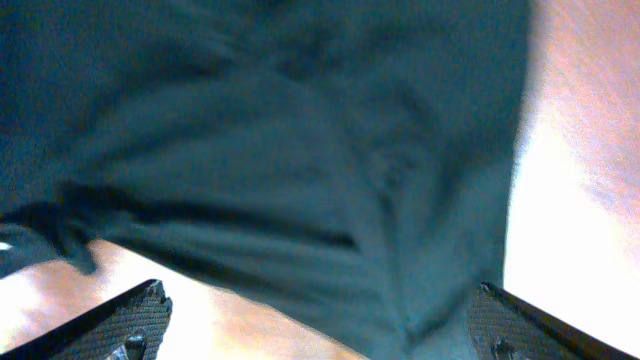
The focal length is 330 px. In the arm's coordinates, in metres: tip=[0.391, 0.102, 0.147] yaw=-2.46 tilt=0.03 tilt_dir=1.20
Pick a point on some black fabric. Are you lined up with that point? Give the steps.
Black fabric: at (265, 139)
Spot straight below the gripper: (324, 134)
Offset right in the image: about -0.044 m
Offset up in the image: about -0.005 m
Image right, in the arm's axes = (cos(yaw), sin(yaw)) = (cos(-2.46), sin(-2.46)) = (-0.777, -0.630)
Image up, in the arm's axes = (-sin(yaw), cos(yaw)) = (0.630, -0.777)
Move = offset right * image right + offset up * image up = -0.044 * (-0.777, -0.630) + (-0.005) * (0.630, -0.777) = (0.031, 0.032) m
Goal = tip + move = (0.391, 0.102) + (0.031, 0.032) = (0.422, 0.134) m
Distance to move = sqrt(0.031^2 + 0.032^2) = 0.045 m
Lined up (within 0.02 m)? 0.045 >= 0.02, so no
